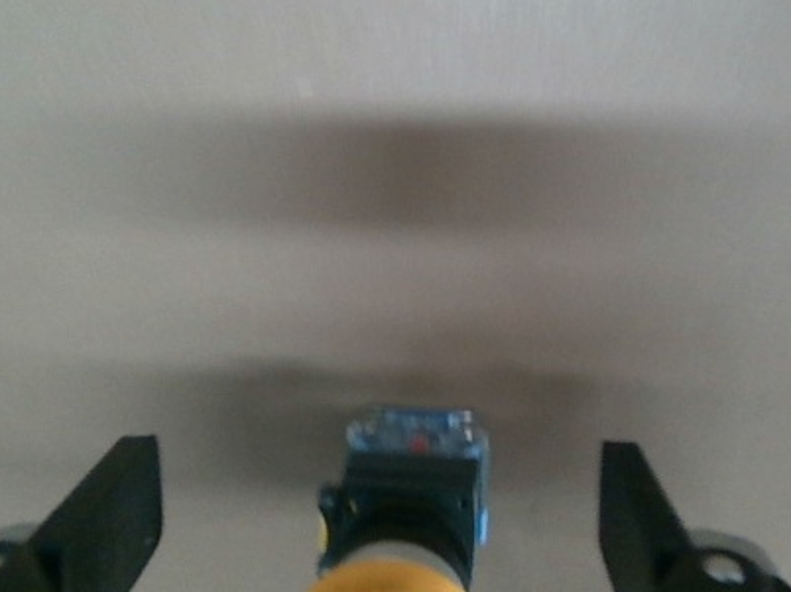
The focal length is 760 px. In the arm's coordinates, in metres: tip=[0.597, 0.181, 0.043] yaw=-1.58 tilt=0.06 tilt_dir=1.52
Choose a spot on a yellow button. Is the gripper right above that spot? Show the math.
Yellow button: at (392, 577)
Going straight down, the gripper lands at: (407, 380)
Error right in the picture ≈ 0.004 m
Error up in the picture ≈ -0.009 m
Picture right, in the arm's axes = (cos(yaw), sin(yaw)) = (cos(-1.58), sin(-1.58)) = (-0.009, -1.000)
Picture up, in the arm's axes = (-sin(yaw), cos(yaw)) = (1.000, -0.009)
Move = error right × picture right + error up × picture up = 0.004 × (-0.009, -1.000) + (-0.009) × (1.000, -0.009) = (-0.009, -0.004) m
Goal = tip + move = (0.597, 0.181) + (-0.009, -0.004) = (0.588, 0.177) m
Distance to move = √((-0.009)² + (-0.004)²) = 0.010 m
Lined up (within 0.02 m)? 0.010 < 0.02, so yes
